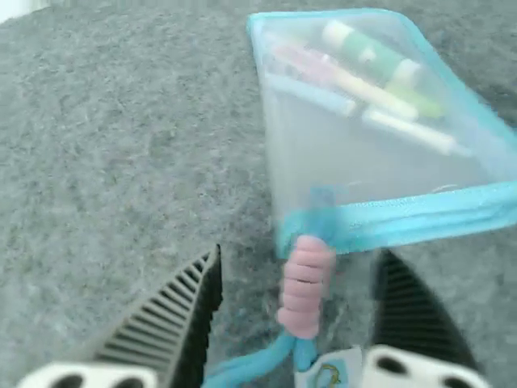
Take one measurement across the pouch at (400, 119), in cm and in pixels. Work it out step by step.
Physical size ≈ 13.3 cm
Edge pixels: (266, 138), (490, 108)
Apparent size = sqrt((490 - 266)^2 + (138 - 108)^2) = 226 px
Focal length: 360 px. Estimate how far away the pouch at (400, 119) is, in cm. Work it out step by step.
Distance from the camera = focal length * physical size / apparent size = 360 * 13.3 / 226 = 21.2 cm
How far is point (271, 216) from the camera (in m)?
0.202
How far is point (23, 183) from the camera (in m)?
0.226
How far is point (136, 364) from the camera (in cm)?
7.7
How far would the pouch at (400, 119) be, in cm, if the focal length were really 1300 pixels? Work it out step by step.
Distance from the camera = focal length * physical size / apparent size = 1300 * 13.3 / 226 = 76.5 cm
